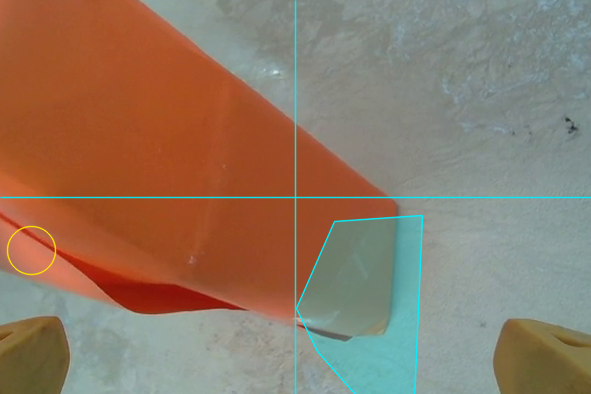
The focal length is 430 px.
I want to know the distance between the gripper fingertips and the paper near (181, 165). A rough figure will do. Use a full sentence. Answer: The paper near (181, 165) is located 0.05 metres from the end effector's fingertips.
